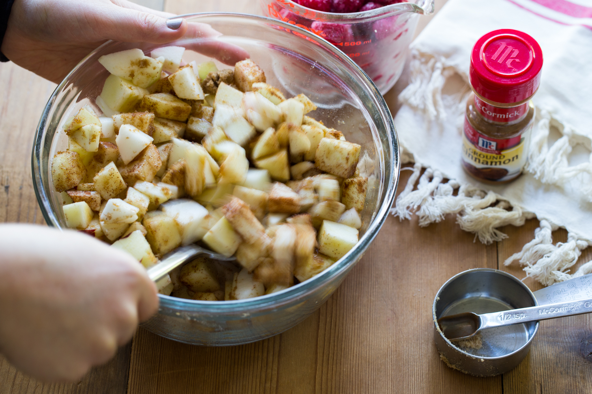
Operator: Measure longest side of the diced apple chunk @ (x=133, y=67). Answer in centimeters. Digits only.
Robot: 4.0
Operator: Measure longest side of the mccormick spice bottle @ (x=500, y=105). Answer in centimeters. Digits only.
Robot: 9.9
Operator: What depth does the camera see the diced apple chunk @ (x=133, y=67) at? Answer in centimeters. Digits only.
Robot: 43.0
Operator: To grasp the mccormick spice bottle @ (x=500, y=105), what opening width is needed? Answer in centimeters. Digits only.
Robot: 4.3
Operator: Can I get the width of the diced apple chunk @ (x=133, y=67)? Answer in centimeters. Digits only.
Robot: 2.1
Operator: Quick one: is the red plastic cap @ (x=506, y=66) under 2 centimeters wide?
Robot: No.
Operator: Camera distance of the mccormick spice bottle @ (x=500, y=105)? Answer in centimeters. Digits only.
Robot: 41.9
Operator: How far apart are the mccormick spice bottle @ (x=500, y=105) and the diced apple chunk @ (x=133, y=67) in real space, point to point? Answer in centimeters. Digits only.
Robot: 23.4
